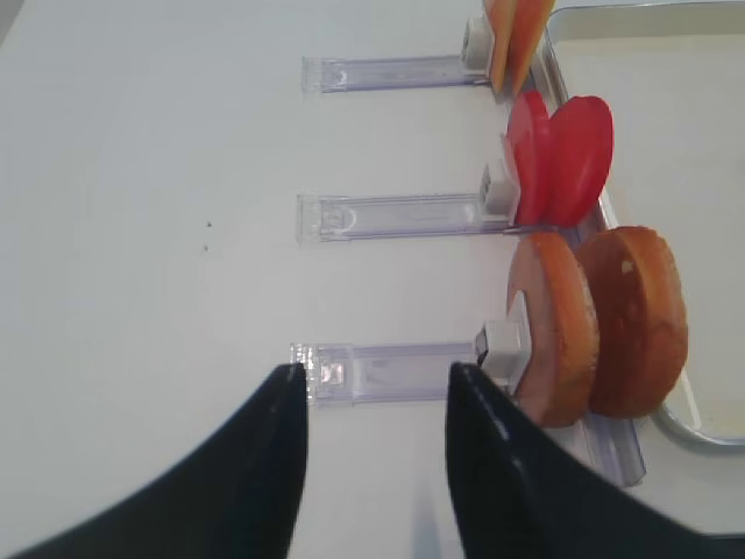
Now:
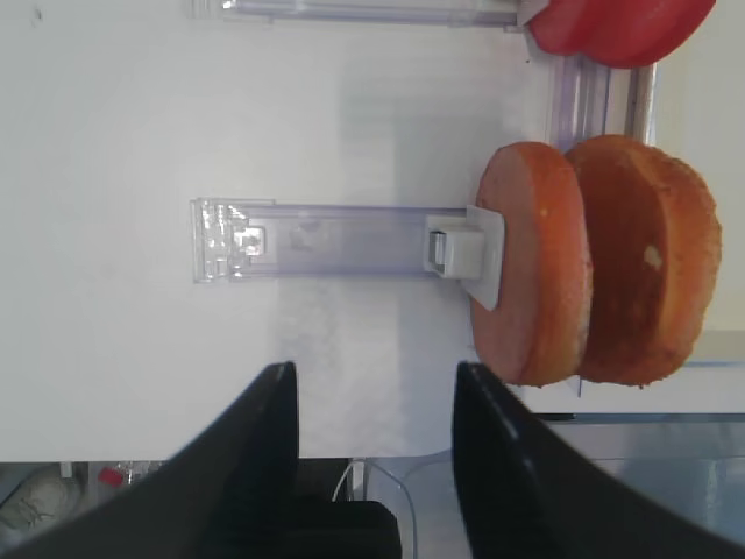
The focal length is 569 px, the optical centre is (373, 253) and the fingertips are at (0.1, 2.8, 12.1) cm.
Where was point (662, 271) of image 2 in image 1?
[635, 268]
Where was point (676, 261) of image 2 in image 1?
[641, 257]
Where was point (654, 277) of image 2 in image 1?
[632, 275]
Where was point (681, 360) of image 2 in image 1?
[682, 336]
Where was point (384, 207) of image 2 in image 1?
[436, 345]
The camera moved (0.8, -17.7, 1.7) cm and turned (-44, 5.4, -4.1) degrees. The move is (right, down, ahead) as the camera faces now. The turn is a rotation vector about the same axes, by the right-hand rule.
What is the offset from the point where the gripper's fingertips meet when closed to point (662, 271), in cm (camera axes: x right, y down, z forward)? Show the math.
Same point in image 1: (635, 268)
Lens distortion: small
Corrected for the turn = (635, 268) rotated by (44, -5.4, 4.1) degrees = (660, -228)
Parallax in y = -228 − 271 = -499 px
Pixels from centre = -228 − 253 = -481 px
Depth = (focal length × move down − pixels from centre × move ahead) / parallax = (569 × (-17.7) − (-481) × 1.7) / (-499) = (-10071.3 − (-817.7)) / (-499) = -9253.6 / (-499) = 18.5 cm
Right of the camera = (x − centre x) × depth / focal length = (662 − 373) × 18.5 / 569 = 9.4 cm
Down from the camera = (y − centre y) × depth / focal length = (271 − 253) × 18.5 / 569 = 0.6 cm
From the fingertips = (right, down, depth) − fingertips = (9.4, 0.6, 18.5) − (0.1, 2.8, 12.1) = (9.3, -2.2, 6.4) cm
Between the fingers? no
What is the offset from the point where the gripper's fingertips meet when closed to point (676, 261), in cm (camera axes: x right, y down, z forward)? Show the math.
Same point in image 1: (641, 257)
Lens distortion: small
Corrected for the turn = (641, 257) rotated by (44, -5.4, 4.1) degrees = (674, -246)
Parallax in y = -246 − 261 = -507 px
Pixels from centre = -246 − 253 = -499 px
Depth = (focal length × move down − pixels from centre × move ahead) / parallax = (569 × (-17.7) − (-499) × 1.7) / (-507) = (-10071.3 − (-848.3)) / (-507) = -9223 / (-507) = 18.2 cm
Right of the camera = (x − centre x) × depth / focal length = (676 − 373) × 18.2 / 569 = 9.7 cm
Down from the camera = (y − centre y) × depth / focal length = (261 − 253) × 18.2 / 569 = 0.3 cm
From the fingertips = (right, down, depth) − fingertips = (9.7, 0.3, 18.2) − (0.1, 2.8, 12.1) = (9.6, -2.5, 6.1) cm
Between the fingers? no
